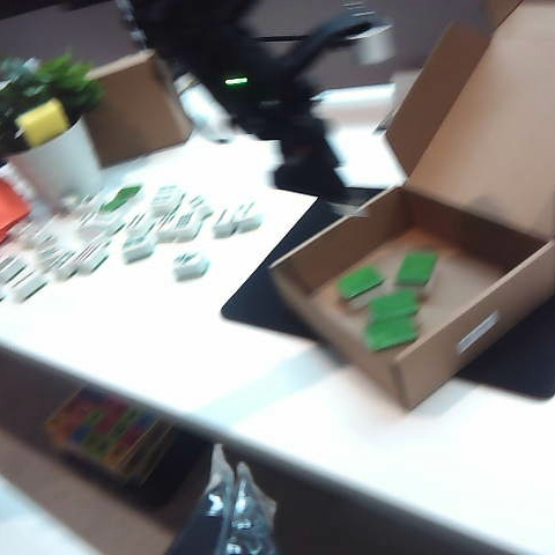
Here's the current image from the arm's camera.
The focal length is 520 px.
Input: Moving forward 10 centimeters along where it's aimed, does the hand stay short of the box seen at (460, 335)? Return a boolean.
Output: true
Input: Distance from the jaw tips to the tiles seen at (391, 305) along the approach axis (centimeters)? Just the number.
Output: 35.5
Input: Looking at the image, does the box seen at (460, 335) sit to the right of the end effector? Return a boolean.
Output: true
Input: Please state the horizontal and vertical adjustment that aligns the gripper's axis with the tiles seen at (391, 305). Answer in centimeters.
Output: 10.7 right, 20.6 down
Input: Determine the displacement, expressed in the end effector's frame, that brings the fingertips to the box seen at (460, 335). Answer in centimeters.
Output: 14.9 right, 18.5 down, 28.2 forward
